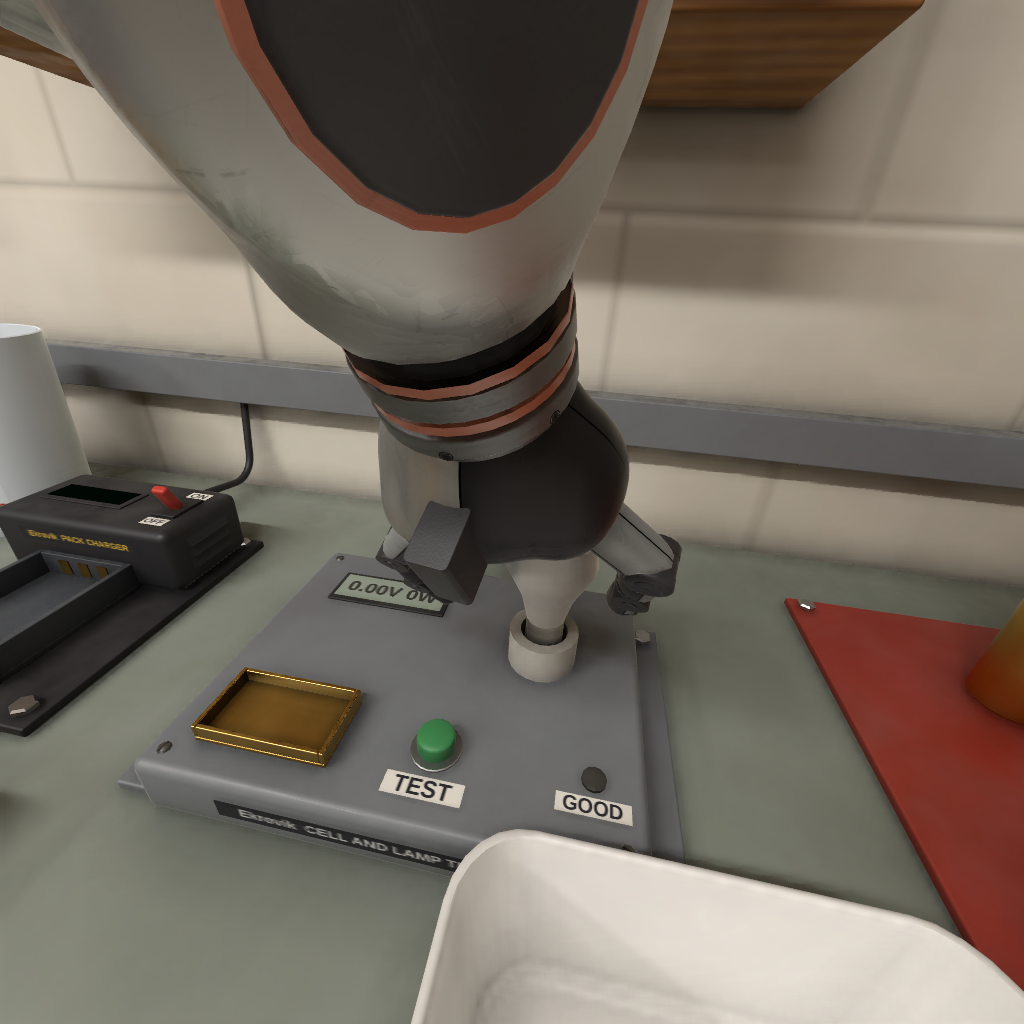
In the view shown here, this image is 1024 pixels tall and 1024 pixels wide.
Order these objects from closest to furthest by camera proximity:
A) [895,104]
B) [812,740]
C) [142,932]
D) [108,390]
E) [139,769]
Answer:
[142,932] < [139,769] < [812,740] < [895,104] < [108,390]

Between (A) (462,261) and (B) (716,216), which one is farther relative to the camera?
(B) (716,216)

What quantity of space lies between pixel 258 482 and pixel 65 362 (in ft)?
0.869

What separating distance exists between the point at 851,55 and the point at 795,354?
229 mm

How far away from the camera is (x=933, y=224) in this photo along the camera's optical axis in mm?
400

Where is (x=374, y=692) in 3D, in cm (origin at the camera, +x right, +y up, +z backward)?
(-8.9, -11.7, -29.9)

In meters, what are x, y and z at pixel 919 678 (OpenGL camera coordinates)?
(0.333, -0.136, -0.378)

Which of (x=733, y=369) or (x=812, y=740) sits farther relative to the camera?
(x=733, y=369)

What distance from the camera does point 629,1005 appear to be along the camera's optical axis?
0.665 feet

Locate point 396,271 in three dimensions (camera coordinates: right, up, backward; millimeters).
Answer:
(-17, 35, -66)

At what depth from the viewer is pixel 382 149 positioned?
5.1 cm

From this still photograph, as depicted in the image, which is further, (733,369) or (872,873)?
(733,369)

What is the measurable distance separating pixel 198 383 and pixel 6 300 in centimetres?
29.4

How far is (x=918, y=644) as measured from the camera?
41.4 centimetres

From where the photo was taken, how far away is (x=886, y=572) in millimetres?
531

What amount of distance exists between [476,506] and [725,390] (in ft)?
1.466

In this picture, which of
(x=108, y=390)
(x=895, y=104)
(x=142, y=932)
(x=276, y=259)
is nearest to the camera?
(x=276, y=259)

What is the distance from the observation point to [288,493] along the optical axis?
625 mm

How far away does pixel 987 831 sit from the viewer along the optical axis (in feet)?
0.897

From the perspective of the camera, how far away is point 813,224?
0.415m

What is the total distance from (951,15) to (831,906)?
22.98 inches

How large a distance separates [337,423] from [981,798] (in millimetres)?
668

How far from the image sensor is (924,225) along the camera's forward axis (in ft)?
1.318
